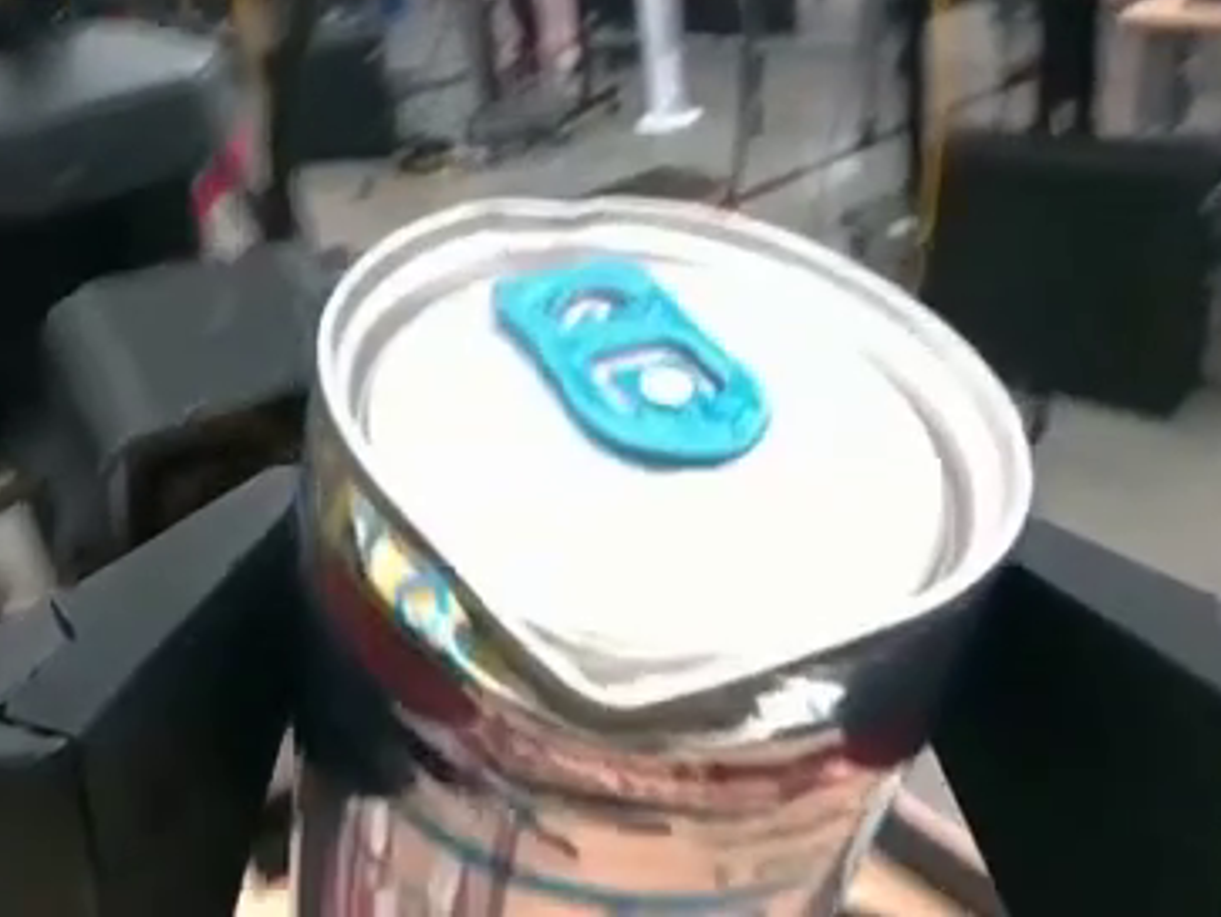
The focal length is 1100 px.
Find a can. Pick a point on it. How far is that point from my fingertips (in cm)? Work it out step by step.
Where the fingertips would meet: pixel (606, 504), depth ≈ 10.9 cm
Can: pixel (669, 463), depth ≈ 7.9 cm
Forward = object depth - fingertip depth = 7.9 - 10.9 = -3.0 cm
Right of the fingertips ≈ 0.2 cm
Down from the fingertips ≈ -0.8 cm
Distance = √(forward² + right² + down²) = √((-3.0)² + 0.2² + (-0.8)²) = 3.1 cm
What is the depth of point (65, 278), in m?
0.222
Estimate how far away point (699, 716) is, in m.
0.069
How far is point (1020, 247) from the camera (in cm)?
256.8
